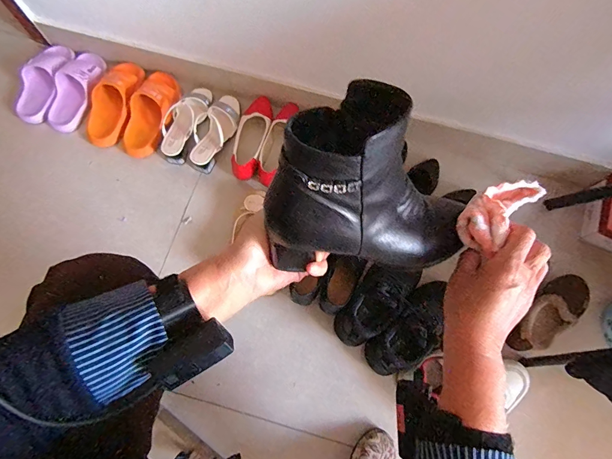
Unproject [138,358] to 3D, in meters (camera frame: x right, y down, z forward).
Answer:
(-0.148, 0.114, 0.319)

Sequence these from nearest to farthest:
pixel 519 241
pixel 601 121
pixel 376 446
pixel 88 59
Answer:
pixel 519 241
pixel 376 446
pixel 601 121
pixel 88 59

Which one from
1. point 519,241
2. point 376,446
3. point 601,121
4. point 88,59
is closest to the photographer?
point 519,241

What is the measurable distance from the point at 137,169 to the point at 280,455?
75.9 centimetres

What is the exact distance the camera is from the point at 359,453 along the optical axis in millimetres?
731

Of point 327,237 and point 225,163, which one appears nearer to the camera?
point 327,237

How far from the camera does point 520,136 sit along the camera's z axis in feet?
3.094

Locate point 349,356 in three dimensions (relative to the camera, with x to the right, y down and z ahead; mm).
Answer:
(97, 287, 810)

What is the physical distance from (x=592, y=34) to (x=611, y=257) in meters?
0.510

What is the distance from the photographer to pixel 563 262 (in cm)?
95.3

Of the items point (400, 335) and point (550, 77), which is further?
point (550, 77)

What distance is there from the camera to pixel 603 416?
753 mm

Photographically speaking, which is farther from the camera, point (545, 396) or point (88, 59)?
point (88, 59)

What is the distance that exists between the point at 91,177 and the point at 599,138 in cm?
124.2

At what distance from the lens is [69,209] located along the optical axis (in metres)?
0.929

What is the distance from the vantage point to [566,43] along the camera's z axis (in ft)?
2.688

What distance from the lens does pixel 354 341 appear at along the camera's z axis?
2.421ft

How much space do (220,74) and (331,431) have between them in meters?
0.986

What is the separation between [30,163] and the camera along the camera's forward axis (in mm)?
966

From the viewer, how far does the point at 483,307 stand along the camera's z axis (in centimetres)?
32.9

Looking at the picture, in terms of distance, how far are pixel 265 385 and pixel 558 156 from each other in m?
0.904

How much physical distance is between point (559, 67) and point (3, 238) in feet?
5.087

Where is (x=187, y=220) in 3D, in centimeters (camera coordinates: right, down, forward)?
(-30.0, -2.2, 91.3)
